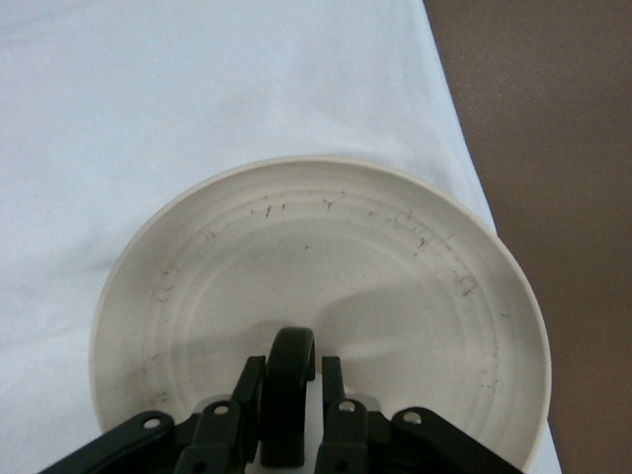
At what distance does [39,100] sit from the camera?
19.7cm

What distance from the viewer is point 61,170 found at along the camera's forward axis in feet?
0.664

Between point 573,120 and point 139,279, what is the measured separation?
0.744 ft

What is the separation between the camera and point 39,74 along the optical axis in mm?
195

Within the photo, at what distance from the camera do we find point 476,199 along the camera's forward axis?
19.0 centimetres

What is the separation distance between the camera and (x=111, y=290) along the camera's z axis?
186mm

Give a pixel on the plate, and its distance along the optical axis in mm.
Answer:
(326, 247), 190 mm

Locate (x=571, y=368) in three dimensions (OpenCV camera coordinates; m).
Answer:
(0.136, 0.070, 0.204)

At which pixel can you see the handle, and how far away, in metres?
(288, 390), 0.141 metres

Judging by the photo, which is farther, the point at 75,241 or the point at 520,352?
the point at 75,241

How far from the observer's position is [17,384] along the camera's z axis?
0.741 feet

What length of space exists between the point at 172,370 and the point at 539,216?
208mm

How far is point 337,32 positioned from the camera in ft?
0.596

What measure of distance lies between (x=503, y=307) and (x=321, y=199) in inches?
3.97

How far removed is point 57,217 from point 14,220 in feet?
0.084

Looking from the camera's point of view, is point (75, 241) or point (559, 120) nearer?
point (559, 120)

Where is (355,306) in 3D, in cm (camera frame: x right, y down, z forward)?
(1.9, 3.5, 19.4)

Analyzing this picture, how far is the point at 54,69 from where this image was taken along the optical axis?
7.65 inches
